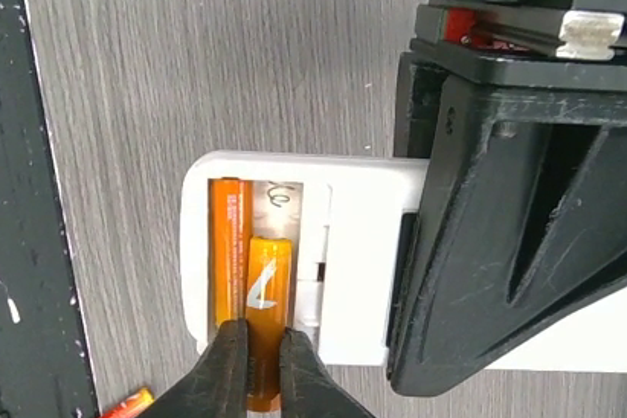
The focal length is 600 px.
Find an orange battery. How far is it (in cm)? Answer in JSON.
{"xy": [267, 295], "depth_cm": 13.8}
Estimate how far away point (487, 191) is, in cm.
12.1
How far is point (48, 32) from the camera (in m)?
0.277
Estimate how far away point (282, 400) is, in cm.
9.9
